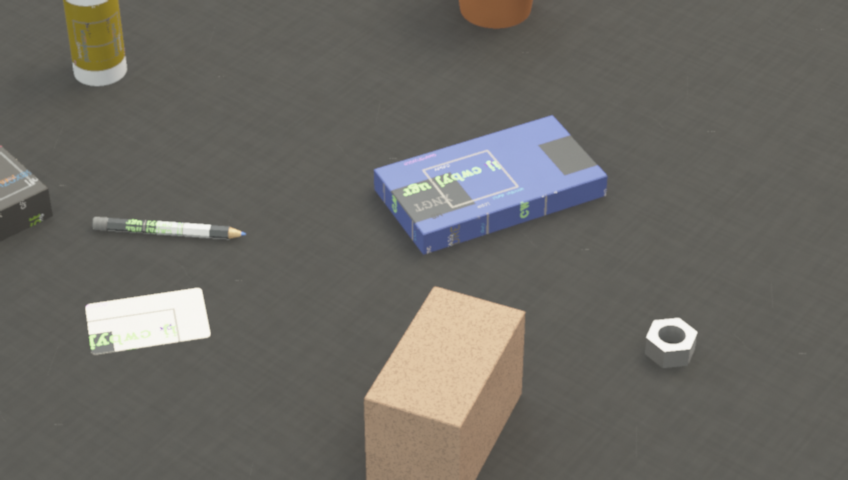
- viewer distance to the spot at pixel (733, 165): 5 feet
- closer: the pencil at pixel (165, 228) or the box at pixel (445, 390): The box
- range to the nut at pixel (669, 351): 4 feet
- range the card at pixel (147, 321) to the box at pixel (445, 390): 1 foot
- the spot at pixel (156, 462) distance from viewpoint: 4 feet
- camera depth of the spot at pixel (451, 351): 4 feet
- the card at pixel (147, 321) depth estimate: 4 feet
